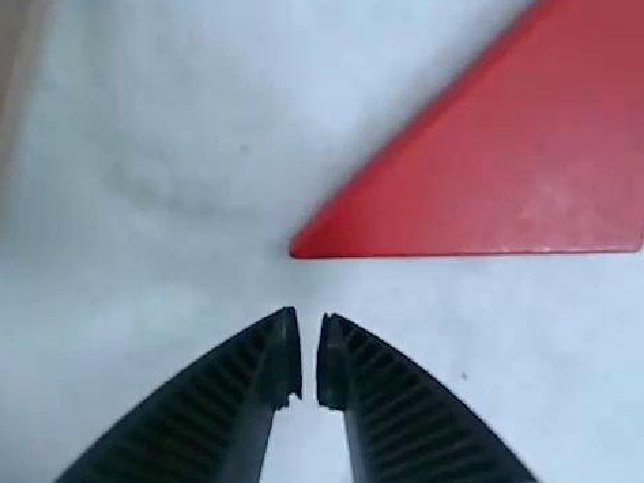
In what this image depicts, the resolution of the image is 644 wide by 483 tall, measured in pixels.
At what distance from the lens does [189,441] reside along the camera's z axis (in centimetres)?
9.1

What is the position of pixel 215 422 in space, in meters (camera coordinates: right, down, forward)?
(-0.016, 0.028, 0.095)

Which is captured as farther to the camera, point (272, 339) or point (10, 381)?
point (10, 381)

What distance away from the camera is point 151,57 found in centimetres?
11.4

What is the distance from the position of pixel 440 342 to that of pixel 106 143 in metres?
0.081

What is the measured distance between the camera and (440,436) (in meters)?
0.090

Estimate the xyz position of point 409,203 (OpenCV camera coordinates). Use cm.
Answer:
(1.7, -0.7, 11.9)

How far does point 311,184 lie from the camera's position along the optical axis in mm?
122

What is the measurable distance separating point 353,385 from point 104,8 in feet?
0.261

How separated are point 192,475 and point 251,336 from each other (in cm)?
3.5

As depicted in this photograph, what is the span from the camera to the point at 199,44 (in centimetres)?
11.3

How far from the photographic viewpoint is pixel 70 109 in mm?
117

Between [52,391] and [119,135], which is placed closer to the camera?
[119,135]

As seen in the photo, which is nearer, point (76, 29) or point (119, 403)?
point (76, 29)

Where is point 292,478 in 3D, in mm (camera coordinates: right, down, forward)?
(-7, 57, 148)

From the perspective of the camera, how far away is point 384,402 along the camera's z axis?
0.098m

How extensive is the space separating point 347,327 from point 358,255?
1.5 cm

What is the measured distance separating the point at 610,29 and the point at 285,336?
8.0 cm

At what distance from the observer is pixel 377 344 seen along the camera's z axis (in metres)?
0.114

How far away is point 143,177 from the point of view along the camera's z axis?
12.2 centimetres
